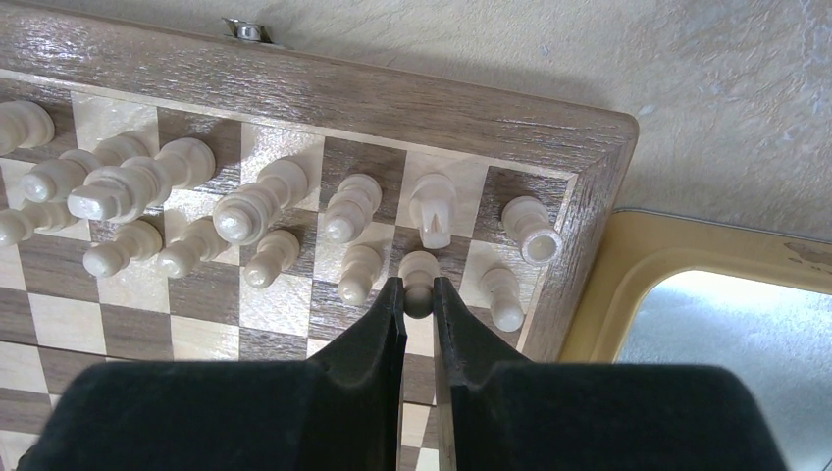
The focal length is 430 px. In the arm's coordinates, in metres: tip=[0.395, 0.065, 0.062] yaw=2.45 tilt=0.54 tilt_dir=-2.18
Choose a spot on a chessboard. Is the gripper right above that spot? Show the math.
Chessboard: at (350, 118)
Where the gripper would land: (419, 285)
Offset right in the image ≈ -0.026 m
Offset up in the image ≈ 0.055 m
Image right, in the arm's axes = (cos(yaw), sin(yaw)) = (cos(2.45), sin(2.45)) = (-0.770, 0.638)
Image up, in the arm's axes = (-sin(yaw), cos(yaw)) = (-0.638, -0.770)
Move = offset right * image right + offset up * image up = -0.026 * (-0.770, 0.638) + 0.055 * (-0.638, -0.770) = (-0.015, -0.059) m
Target = tip + move = (0.395, 0.065) + (-0.015, -0.059) = (0.380, 0.006) m
Length of the move = sqrt((-0.015)^2 + (-0.059)^2) = 0.061 m
Lined up (within 0.02 m)? 0.061 >= 0.02, so no
